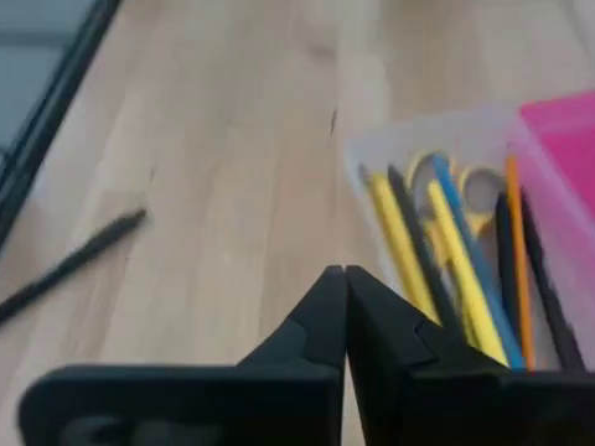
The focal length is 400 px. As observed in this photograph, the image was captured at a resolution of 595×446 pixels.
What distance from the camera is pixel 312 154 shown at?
1.059 feet

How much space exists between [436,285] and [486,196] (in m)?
0.085

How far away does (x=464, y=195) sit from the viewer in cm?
28.8

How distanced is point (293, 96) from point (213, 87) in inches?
2.83

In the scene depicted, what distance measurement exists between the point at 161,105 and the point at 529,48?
1.164 feet

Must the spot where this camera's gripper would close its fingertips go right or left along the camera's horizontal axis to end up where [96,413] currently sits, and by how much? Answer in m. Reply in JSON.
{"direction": "left", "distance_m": 0.029}

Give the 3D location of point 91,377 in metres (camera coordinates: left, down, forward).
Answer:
(0.018, 0.013, 0.035)

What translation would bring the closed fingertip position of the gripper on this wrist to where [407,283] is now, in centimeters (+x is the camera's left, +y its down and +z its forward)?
(-5.7, 2.0, 14.6)

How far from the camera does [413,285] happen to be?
0.252 metres

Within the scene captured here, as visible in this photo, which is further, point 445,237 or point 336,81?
point 336,81

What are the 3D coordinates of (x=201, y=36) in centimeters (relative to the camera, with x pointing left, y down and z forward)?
(9.5, -18.5, 39.9)

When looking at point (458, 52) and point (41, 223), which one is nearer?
point (41, 223)

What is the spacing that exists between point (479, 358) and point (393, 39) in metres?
0.399

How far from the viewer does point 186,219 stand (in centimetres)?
29.1

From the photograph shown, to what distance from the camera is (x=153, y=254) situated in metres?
0.277

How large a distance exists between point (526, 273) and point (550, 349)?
49 mm

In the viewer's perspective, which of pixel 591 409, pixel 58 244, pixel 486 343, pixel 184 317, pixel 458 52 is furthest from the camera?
pixel 458 52

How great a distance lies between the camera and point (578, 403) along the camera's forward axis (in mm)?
35

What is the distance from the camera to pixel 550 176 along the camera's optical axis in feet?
0.876

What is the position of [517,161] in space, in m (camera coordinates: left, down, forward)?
(-0.160, -0.045, 0.291)

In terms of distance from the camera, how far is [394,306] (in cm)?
8.1

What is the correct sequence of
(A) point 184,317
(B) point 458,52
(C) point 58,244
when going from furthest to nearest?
(B) point 458,52 → (C) point 58,244 → (A) point 184,317

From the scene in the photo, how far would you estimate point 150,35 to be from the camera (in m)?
0.402

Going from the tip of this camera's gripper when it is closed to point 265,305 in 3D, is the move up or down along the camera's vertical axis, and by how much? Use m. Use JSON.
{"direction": "down", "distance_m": 0.034}

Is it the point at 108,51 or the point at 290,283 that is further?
the point at 108,51

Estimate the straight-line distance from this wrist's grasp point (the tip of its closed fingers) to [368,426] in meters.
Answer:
0.037

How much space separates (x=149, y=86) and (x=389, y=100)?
0.706 ft
